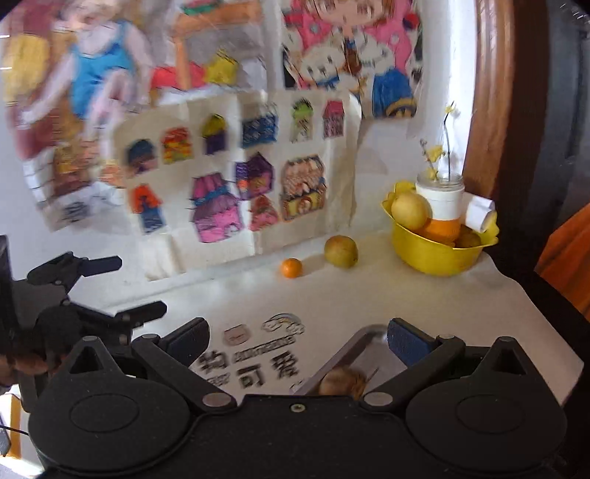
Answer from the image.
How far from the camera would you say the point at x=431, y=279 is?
Depth: 43.2 cm.

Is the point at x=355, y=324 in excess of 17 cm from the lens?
Yes.

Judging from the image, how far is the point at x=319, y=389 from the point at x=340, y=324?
Best guess: 11.7 cm.

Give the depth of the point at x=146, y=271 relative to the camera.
It's about 38.4 cm away.

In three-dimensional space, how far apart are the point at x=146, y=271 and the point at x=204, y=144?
It comes to 21.3 cm.

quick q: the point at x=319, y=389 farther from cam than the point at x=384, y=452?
Yes.

